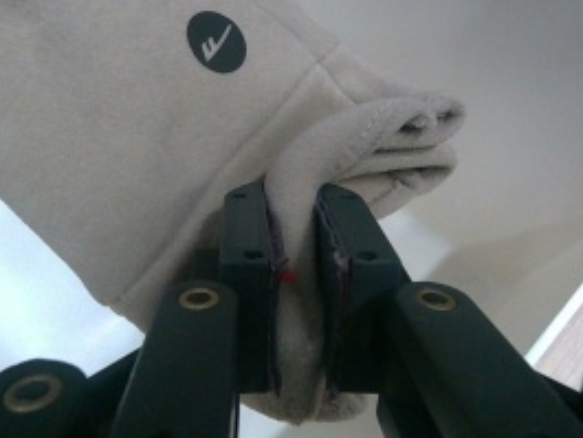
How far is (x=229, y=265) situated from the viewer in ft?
0.250

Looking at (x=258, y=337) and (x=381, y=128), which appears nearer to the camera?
(x=258, y=337)

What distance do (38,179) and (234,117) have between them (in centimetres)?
5.0

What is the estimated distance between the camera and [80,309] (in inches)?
8.00

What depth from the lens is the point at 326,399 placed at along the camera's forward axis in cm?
8.8

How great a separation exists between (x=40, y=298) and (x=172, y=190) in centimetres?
13.5

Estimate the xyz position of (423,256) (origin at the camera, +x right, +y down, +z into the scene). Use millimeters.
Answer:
(57, 16, 217)

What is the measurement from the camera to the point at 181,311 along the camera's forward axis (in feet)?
0.222

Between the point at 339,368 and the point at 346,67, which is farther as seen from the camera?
the point at 346,67

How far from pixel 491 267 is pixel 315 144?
127 millimetres

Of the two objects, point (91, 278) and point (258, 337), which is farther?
point (91, 278)

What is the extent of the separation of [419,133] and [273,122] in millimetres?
36

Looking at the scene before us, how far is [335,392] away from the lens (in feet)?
0.284

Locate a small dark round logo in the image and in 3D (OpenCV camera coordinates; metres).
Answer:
(216, 42), at (-0.021, -0.049, 0.130)

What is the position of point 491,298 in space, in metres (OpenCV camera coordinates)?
(0.080, 0.032, 0.202)

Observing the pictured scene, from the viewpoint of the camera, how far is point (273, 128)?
122mm

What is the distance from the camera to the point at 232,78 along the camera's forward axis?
0.126 metres

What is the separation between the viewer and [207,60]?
126 mm
